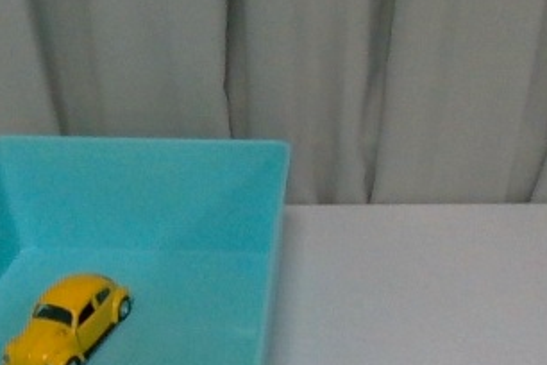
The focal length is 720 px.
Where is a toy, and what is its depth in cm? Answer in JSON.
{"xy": [84, 306], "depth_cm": 45.9}
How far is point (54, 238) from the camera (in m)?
0.600
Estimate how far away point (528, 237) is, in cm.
66.2
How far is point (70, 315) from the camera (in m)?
0.449
